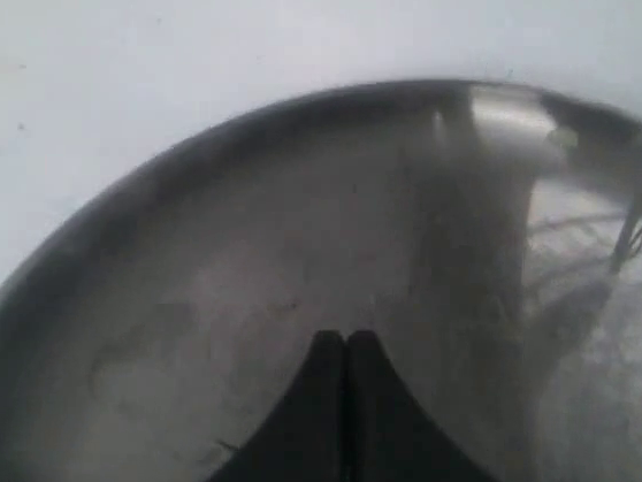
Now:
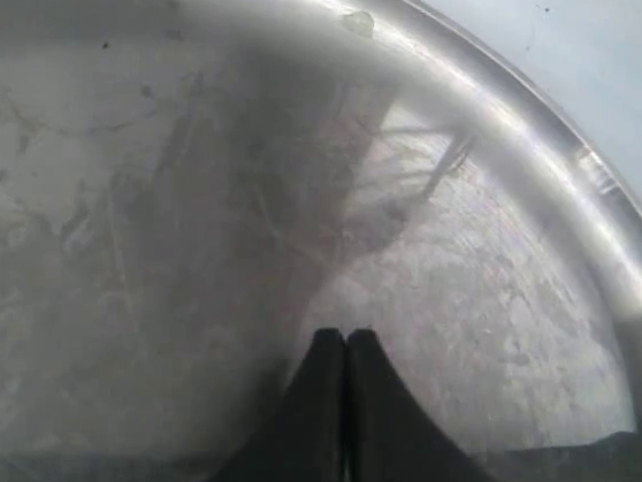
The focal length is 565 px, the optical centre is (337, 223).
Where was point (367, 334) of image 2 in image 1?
on the gripper
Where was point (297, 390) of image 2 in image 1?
on the gripper
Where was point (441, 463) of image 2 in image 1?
on the gripper
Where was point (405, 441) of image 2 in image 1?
on the gripper
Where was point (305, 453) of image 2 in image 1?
on the gripper
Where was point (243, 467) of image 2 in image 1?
on the gripper
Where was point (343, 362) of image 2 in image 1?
on the gripper
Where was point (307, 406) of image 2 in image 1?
on the gripper
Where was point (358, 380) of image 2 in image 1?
on the gripper
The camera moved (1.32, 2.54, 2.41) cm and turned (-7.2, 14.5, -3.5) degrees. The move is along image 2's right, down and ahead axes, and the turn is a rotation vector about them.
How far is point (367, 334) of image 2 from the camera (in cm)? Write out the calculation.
Same point in image 1: it moves with the camera, so can't triangulate
Depth by eye ≈ 11.4 cm
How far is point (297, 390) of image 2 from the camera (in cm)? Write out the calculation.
Same point in image 1: it moves with the camera, so can't triangulate
Depth by eye ≈ 9.1 cm
